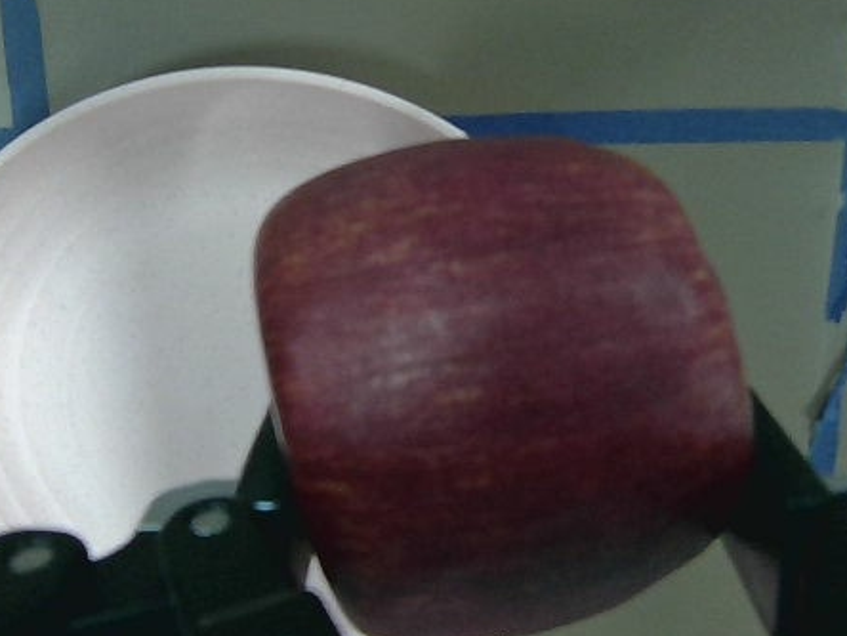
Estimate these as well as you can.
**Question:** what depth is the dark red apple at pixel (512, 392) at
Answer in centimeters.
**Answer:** 11.6 cm.

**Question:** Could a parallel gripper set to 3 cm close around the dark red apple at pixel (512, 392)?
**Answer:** No.

